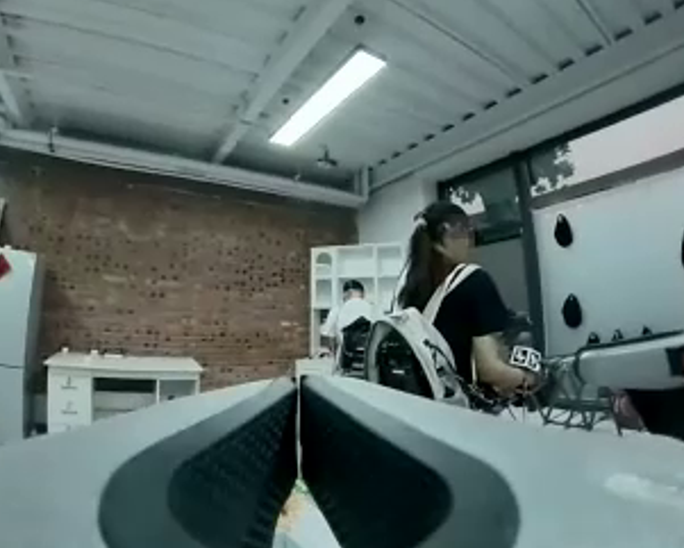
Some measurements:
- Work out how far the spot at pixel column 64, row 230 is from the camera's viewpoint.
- About 2.58 metres.
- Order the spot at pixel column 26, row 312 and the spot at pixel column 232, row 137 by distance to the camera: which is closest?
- The spot at pixel column 26, row 312.
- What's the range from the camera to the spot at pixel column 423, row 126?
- About 3.10 metres.
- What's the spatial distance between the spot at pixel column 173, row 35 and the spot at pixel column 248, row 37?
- About 0.51 metres.
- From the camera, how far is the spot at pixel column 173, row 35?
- About 1.72 metres.
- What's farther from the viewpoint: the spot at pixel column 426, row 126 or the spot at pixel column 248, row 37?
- The spot at pixel column 426, row 126.
